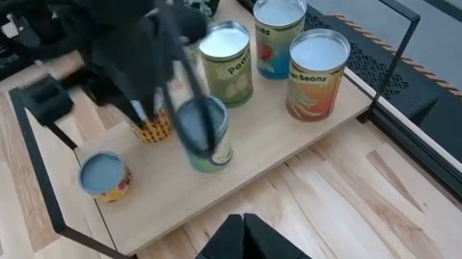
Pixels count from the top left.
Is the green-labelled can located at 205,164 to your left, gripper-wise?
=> yes
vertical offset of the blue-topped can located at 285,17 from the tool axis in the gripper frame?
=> 10.5 centimetres up
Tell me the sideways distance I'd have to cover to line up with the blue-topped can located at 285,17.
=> 8.4 centimetres right
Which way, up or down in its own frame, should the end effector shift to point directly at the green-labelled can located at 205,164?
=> down
